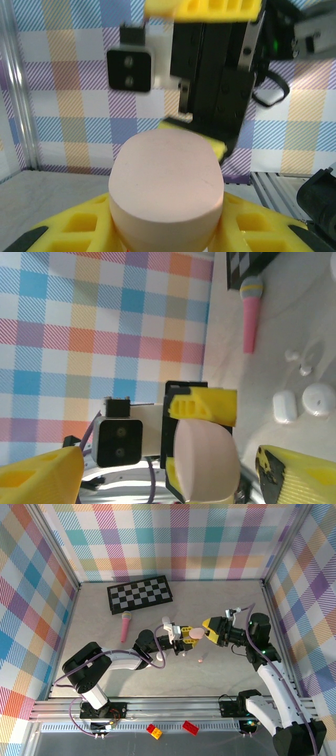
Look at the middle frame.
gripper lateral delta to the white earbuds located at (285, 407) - Right by 21.3cm.
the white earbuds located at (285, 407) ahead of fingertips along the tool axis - 24.2cm.
